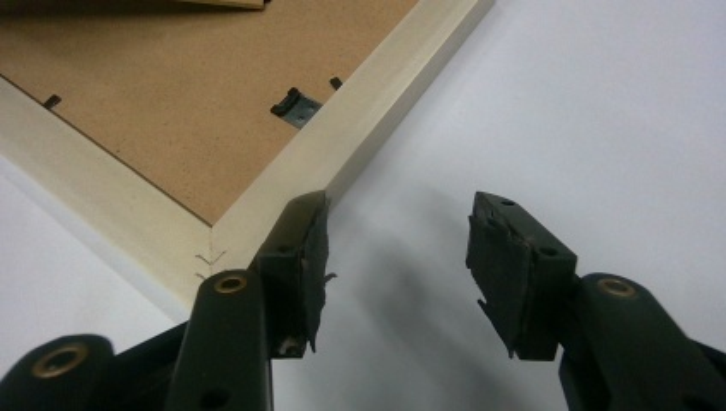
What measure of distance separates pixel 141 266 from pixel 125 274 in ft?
0.111

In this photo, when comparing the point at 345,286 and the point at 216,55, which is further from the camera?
the point at 216,55

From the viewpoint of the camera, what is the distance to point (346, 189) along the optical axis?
146 millimetres

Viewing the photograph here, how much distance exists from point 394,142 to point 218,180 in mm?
72

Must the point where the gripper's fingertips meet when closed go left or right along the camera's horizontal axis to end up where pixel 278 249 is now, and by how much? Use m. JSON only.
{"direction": "left", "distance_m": 0.025}

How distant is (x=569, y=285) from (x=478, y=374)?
2.43 inches

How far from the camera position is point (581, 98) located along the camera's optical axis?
16.4cm

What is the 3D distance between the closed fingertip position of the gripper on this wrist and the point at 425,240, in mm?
30

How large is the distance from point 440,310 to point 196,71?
5.59 inches

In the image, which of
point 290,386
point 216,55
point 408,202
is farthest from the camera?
point 216,55

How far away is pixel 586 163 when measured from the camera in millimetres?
150

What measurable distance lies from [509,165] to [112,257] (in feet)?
0.509

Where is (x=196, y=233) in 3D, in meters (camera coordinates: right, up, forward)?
(-0.047, -0.008, 0.106)

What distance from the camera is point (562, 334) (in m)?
0.071

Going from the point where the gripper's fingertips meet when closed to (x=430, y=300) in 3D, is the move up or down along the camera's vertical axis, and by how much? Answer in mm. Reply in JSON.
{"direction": "down", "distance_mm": 26}

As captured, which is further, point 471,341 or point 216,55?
point 216,55

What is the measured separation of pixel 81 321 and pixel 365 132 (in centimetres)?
11.9

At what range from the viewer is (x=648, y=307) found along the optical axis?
0.061 meters

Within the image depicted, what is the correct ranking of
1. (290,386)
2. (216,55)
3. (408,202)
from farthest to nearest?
(216,55) → (408,202) → (290,386)

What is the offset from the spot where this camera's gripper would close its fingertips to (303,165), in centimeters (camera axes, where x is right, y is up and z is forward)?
(-2.7, 1.9, 0.6)

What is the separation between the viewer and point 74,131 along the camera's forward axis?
14.6cm

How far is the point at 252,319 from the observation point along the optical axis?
0.188 feet

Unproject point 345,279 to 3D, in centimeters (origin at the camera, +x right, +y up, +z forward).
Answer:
(-0.6, -2.7, 13.3)

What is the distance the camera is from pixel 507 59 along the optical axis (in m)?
0.176

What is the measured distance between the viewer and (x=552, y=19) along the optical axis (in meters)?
0.187

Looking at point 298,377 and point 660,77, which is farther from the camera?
point 660,77

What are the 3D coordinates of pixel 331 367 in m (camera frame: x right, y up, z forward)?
(-0.010, -0.053, 0.120)
